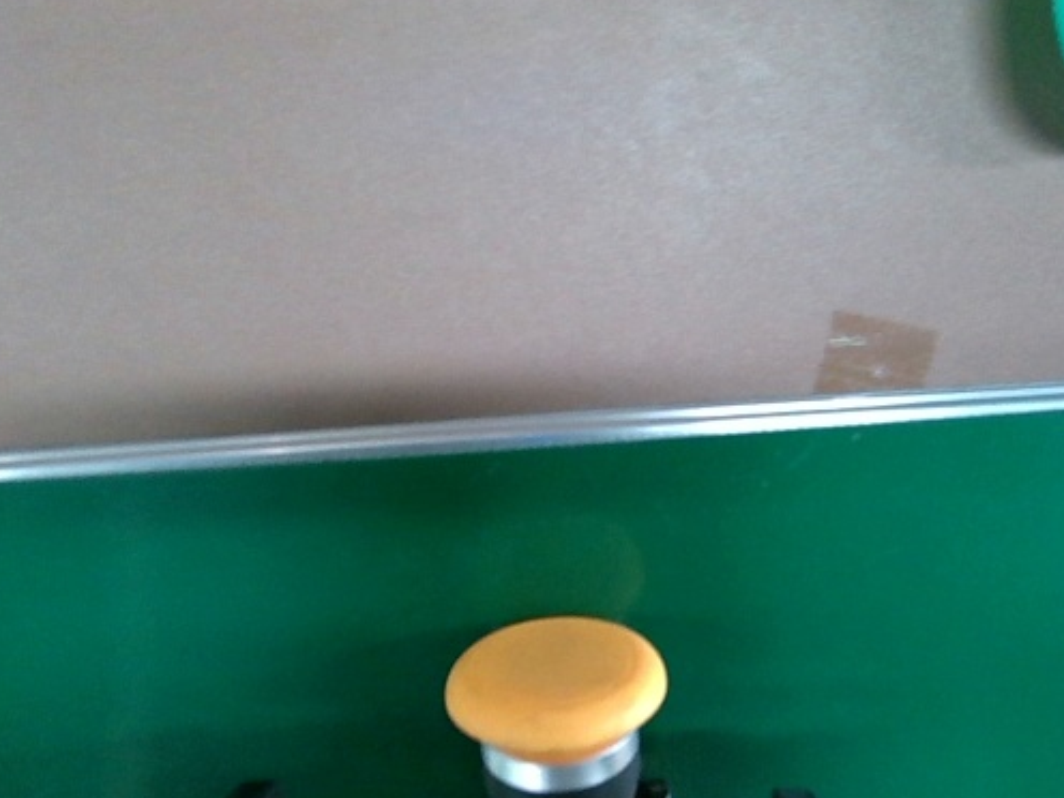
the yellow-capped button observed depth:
5.7 inches
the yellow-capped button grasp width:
1.5 inches
